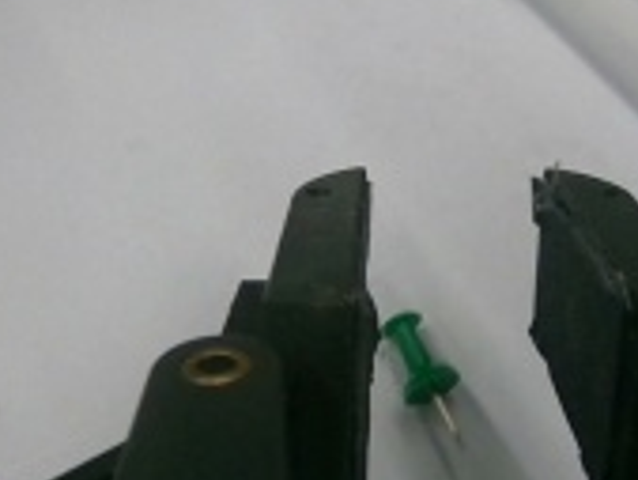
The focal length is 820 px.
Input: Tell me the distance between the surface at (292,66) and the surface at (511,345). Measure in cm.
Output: ~7 centimetres
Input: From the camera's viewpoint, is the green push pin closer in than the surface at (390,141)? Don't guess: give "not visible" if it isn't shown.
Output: yes
